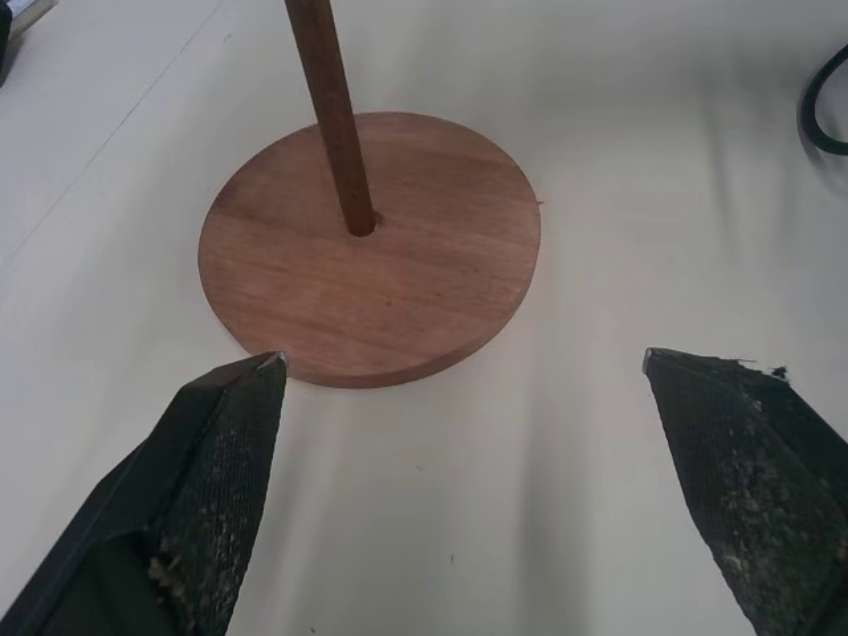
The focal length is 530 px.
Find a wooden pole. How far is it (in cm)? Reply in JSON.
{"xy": [335, 113], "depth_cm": 16.6}
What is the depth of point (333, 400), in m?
0.185
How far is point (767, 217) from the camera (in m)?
0.218
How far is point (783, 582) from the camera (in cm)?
6.6
